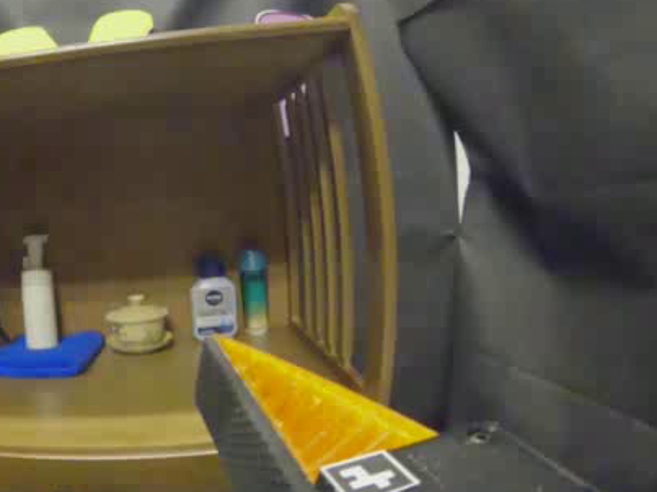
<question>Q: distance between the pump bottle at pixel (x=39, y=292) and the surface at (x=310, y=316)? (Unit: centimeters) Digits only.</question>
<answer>36</answer>
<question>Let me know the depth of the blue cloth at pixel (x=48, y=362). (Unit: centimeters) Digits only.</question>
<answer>56</answer>
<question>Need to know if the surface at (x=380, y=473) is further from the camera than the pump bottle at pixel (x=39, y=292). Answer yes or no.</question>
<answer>No.</answer>
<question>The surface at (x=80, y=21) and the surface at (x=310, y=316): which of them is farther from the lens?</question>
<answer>surface at (x=80, y=21)</answer>
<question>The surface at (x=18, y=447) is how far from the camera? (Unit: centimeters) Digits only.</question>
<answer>38</answer>
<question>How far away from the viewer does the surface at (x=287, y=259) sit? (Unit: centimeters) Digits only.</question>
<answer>76</answer>
